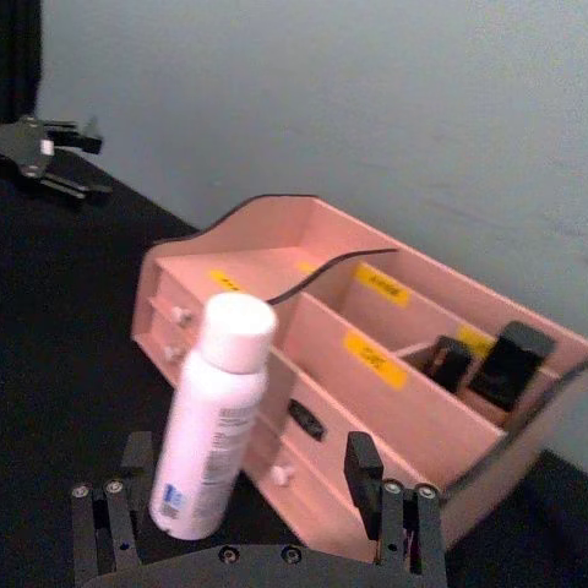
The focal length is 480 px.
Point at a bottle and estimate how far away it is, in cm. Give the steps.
Pixel: (223, 380)
Edge pixels: (172, 403), (250, 428)
Apparent size = √((250 − 172)² + (428 − 403)²) = 82 px
Real size ≈ 4.1 cm
Depth = focal length × real size ÷ apparent size = 480 × 4.1 ÷ 82 = 24.0 cm
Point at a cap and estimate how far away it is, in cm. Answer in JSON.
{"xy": [239, 324], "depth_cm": 21.9}
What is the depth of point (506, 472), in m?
0.291
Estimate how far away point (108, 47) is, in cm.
79.9
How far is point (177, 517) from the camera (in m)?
0.270
